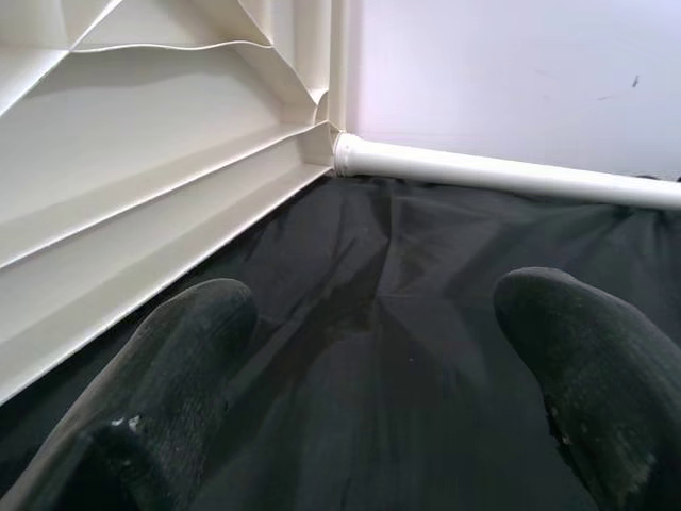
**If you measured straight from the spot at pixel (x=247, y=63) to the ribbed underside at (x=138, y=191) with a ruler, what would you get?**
That's roughly 6.0 inches.

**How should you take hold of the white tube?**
Close the fingers around it from either side and move it gently, since it seems to be joined to the ribbed panel.

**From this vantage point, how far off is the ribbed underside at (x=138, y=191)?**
Around 9.6 inches.

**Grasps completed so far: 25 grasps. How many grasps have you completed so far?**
25 grasps

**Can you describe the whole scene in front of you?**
A cream-coloured panel with raised ribs stands on its edge at the left, and a white tube extends from its far corner along a pale wall. Wrinkled black sheeting covers the surface below. Two dark gripper fingers reach in from the bottom corners, with nothing held between them.

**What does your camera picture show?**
It shows two dark gripper fingers open over a black sheet, with a ribbed cream panel and a white tube near a pale wall.

